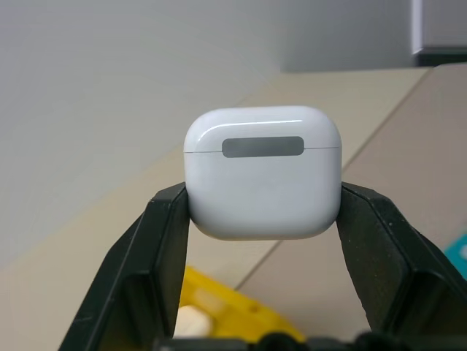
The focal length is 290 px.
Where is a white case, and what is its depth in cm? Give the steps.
Position in the image: (263, 164)
Edge pixels: (185, 175), (340, 171)
Size in pixels = √((340 - 185)² + (175 - 171)²) = 155 px
Real size ≈ 4.8 cm
Distance from the camera = focal length × real size / size in pixels = 290 × 4.8 / 155 = 9.0 cm
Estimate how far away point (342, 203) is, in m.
0.093
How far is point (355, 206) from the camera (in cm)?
8.4
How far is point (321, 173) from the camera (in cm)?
8.7
